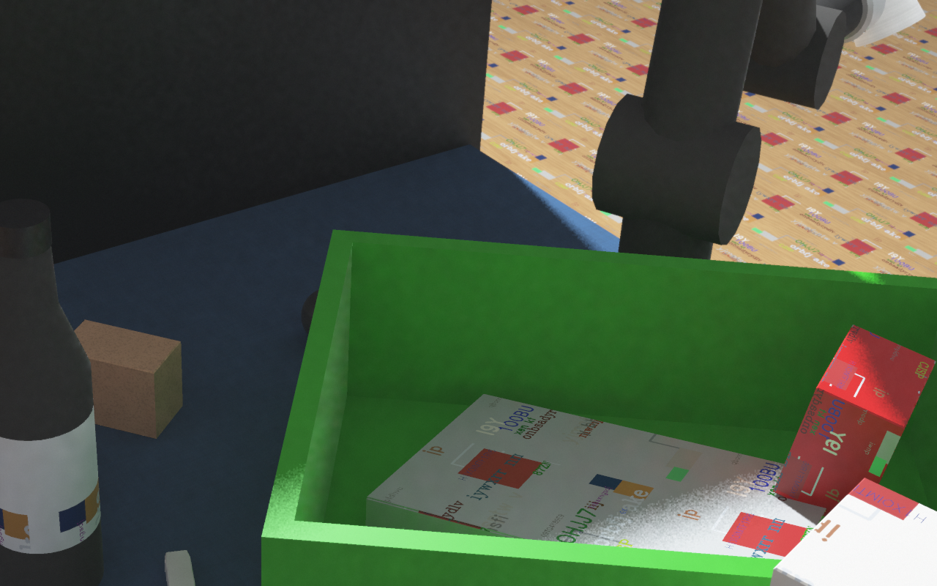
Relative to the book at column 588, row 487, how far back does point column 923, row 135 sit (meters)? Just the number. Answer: 2.799
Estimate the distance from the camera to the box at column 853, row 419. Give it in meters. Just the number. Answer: 0.895
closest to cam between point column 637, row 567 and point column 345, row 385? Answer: point column 637, row 567
